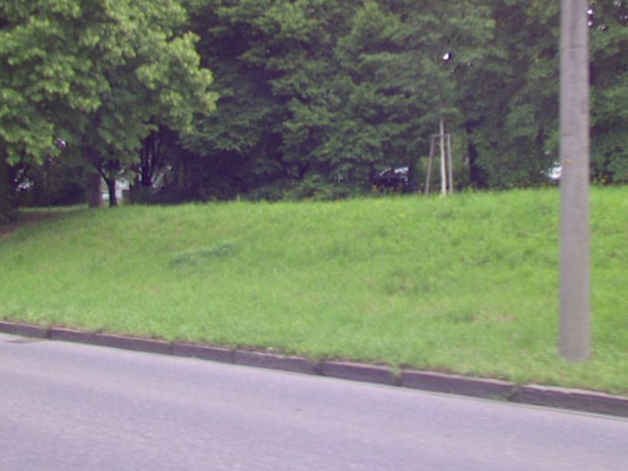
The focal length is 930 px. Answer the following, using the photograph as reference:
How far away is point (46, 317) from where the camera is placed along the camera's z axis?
533 inches

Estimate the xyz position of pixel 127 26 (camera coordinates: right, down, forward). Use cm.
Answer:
(-464, -506, 2300)

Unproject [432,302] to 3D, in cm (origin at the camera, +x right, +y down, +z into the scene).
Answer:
(157, 86, 1240)

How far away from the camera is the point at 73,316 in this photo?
529 inches

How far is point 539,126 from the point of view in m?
31.8

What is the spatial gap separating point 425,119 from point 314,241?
1976cm

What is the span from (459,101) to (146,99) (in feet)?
46.3

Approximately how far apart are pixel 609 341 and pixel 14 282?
12724mm

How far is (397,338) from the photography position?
10156 mm

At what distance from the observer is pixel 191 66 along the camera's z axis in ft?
79.1

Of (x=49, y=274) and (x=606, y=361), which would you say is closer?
(x=606, y=361)

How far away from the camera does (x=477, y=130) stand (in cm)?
4098

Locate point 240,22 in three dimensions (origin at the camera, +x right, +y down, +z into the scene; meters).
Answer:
(-2.76, -7.77, 34.67)

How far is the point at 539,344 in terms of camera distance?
9.54 m

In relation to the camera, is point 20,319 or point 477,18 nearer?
point 20,319

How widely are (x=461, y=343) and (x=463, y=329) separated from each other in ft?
1.64

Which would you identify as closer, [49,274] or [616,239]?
[616,239]

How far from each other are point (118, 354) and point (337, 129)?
2433 cm

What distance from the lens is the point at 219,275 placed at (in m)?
16.1

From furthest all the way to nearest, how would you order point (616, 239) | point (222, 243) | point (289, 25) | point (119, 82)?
1. point (289, 25)
2. point (119, 82)
3. point (222, 243)
4. point (616, 239)

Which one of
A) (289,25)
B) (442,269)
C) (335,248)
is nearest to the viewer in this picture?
(442,269)

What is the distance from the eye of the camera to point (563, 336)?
9.84 meters

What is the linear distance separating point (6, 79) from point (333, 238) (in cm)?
1035
